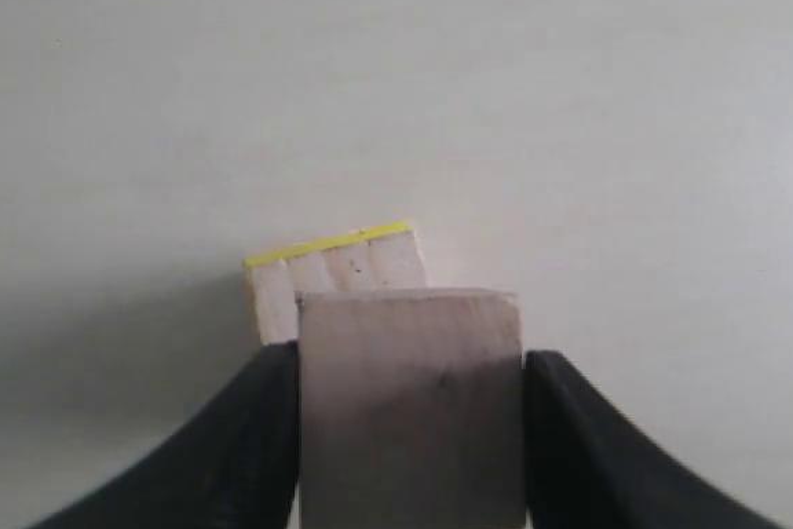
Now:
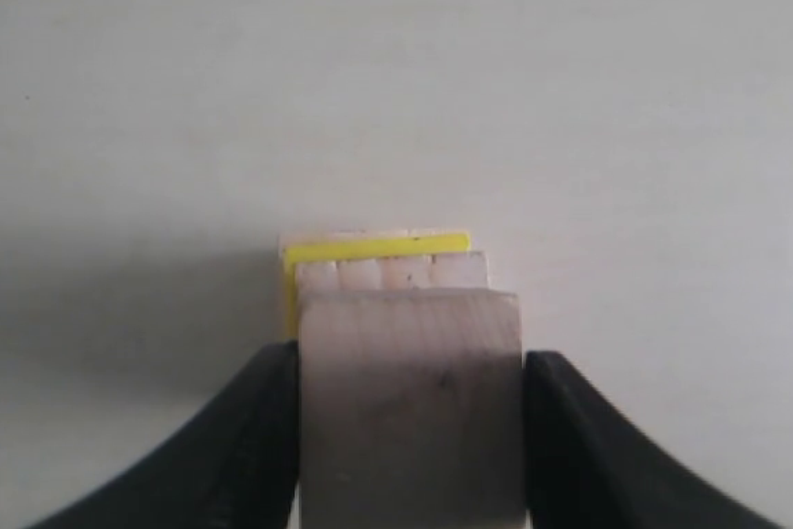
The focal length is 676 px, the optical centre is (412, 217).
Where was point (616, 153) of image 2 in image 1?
[542, 131]
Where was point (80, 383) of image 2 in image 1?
[79, 425]
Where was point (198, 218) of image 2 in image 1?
[166, 253]
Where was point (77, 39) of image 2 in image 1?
[25, 105]
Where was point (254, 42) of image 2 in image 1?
[192, 81]
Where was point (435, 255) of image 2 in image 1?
[371, 240]
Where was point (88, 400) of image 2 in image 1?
[89, 439]
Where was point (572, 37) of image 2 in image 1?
[485, 32]
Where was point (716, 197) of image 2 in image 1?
[639, 156]
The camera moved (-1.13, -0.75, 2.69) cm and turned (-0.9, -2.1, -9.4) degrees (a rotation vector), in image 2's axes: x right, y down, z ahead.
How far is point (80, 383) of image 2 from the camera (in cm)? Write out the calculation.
In image 1: (79, 425)
Lens distortion: small
With the camera's turn undone = (79, 425) rotated by (0.9, 2.1, 9.4) degrees = (83, 356)
Shift in y = 356 − 383 = -27 px
Pixels from centre = 356 − 217 = 139 px
Depth = (focal length × move down − pixels from centre × move ahead) ÷ shift = (676 × (-0.75) − 139 × 2.69) ÷ (-27) = (-507 − 373.91) ÷ (-27) = -880.91 ÷ (-27) = 32.6 cm
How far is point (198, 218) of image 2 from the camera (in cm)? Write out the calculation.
In image 1: (166, 253)
Lens distortion: small
With the camera's turn undone = (166, 253) rotated by (0.9, 2.1, 9.4) degrees = (192, 204)
Shift in y = 204 − 218 = -14 px
Pixels from centre = 204 − 217 = -13 px
Depth = (focal length × move down − pixels from centre × move ahead) ÷ shift = (676 × (-0.75) − (-13) × 2.69) ÷ (-14) = (-507 − (-34.97)) ÷ (-14) = -472.03 ÷ (-14) = 33.7 cm
